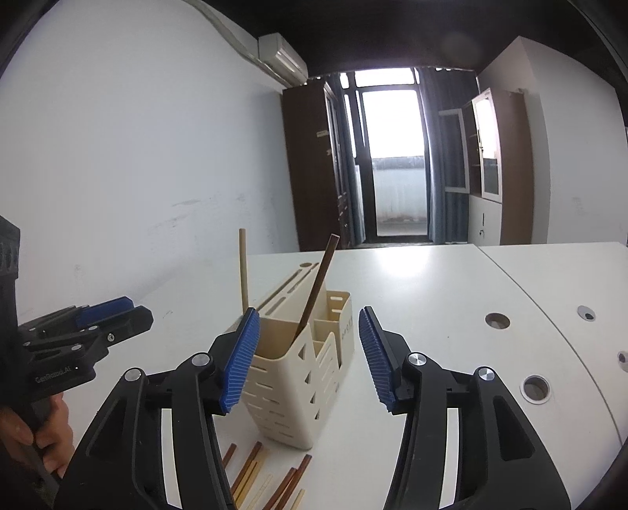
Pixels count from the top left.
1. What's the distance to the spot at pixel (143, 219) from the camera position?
Roughly 0.746 m from the viewpoint.
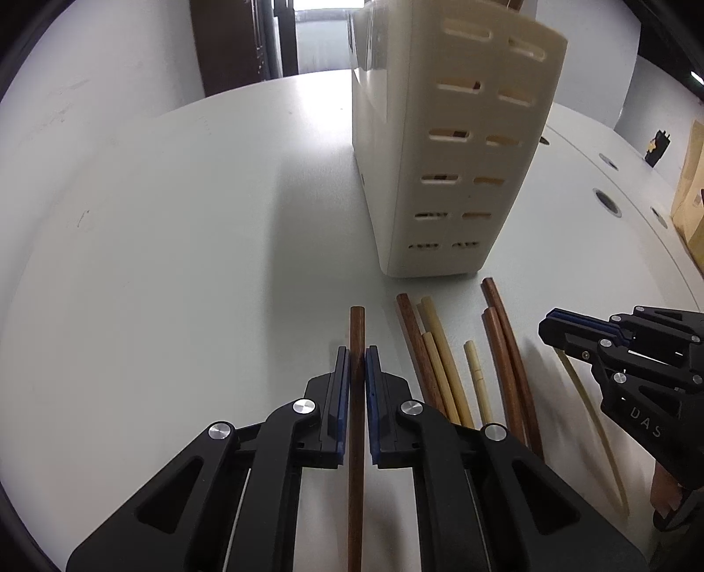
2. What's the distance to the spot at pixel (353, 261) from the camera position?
Roughly 0.178 m from the viewpoint.
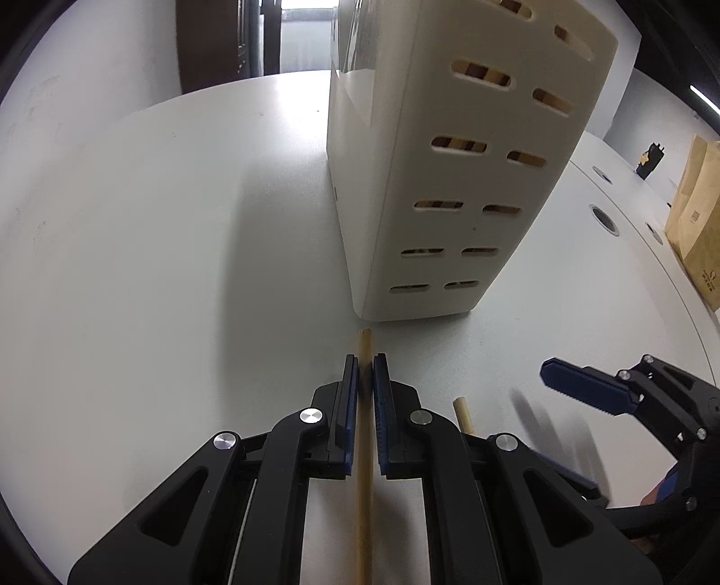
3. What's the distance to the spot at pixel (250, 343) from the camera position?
Roughly 0.130 m from the viewpoint.
